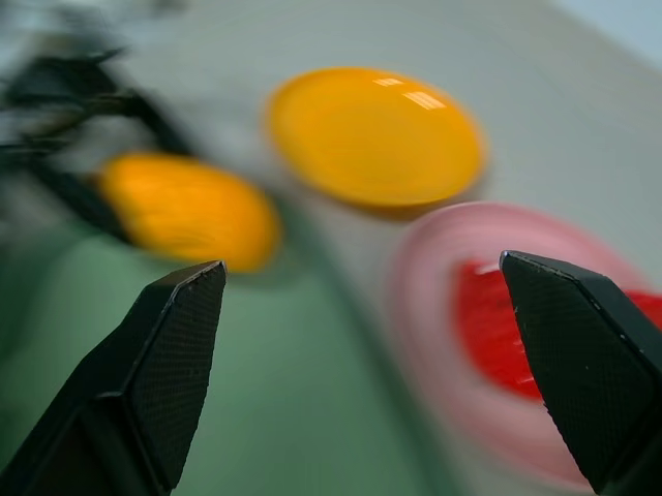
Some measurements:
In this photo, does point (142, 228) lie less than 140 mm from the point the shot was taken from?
No
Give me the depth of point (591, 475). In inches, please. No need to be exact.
About 3 in
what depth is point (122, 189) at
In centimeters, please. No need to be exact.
About 22 cm
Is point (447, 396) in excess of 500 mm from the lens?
No
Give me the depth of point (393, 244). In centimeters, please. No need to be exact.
About 29 cm
